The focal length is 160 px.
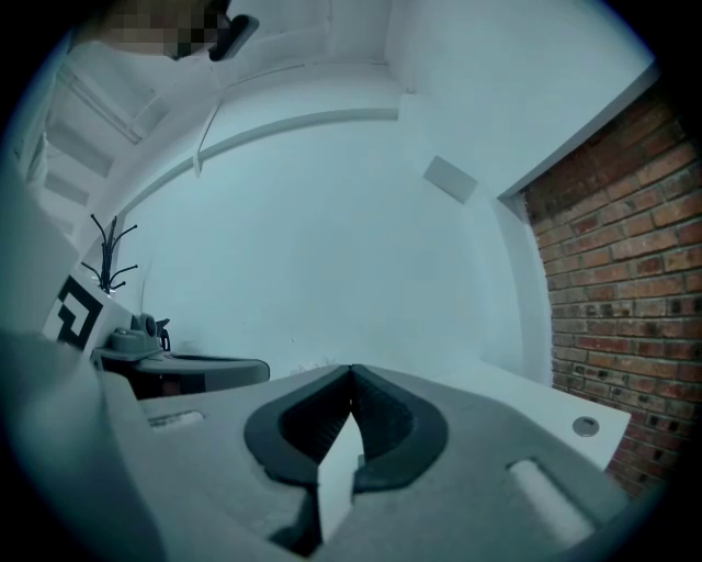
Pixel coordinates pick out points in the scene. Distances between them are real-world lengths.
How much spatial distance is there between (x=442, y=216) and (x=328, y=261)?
575mm

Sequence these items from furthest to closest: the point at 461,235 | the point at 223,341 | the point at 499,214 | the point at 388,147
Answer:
the point at 388,147, the point at 461,235, the point at 223,341, the point at 499,214

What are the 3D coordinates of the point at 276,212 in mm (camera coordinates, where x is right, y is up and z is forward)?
(-350, 314, 701)

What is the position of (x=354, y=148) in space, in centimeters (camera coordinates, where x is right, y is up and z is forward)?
(1.4, 71.3, 76.4)

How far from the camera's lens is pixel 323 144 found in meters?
0.768

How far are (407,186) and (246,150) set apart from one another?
0.990m

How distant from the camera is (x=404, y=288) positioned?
654 mm

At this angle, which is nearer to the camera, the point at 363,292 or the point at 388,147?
the point at 363,292

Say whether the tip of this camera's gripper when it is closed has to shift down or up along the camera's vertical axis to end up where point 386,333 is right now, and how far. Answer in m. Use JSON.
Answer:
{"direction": "down", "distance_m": 0.156}

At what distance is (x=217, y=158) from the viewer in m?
0.768

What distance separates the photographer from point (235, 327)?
0.622 meters

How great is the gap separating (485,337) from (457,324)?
0.176 m

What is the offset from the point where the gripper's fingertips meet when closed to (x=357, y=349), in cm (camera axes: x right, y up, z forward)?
(2.5, -21.8, 51.0)

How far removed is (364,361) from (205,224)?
41.07 inches

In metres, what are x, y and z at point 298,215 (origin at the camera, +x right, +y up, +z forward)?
(-0.240, 0.289, 0.698)

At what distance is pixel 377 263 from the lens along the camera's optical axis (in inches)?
26.28

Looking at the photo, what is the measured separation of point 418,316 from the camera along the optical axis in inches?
25.07

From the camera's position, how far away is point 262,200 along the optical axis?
2.335ft

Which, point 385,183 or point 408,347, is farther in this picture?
point 385,183

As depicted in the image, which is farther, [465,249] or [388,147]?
[388,147]

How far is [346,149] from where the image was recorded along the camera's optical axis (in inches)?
30.00

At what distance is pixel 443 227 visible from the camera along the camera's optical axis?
0.697 metres

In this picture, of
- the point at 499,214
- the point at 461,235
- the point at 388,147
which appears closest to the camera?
the point at 499,214

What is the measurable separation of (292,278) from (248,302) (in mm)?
224

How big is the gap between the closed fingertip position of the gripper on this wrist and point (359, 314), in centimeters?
53.8

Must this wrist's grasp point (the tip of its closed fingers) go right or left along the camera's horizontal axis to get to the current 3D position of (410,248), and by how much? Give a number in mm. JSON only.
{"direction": "right", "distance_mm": 257}

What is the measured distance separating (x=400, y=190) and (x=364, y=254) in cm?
37.5
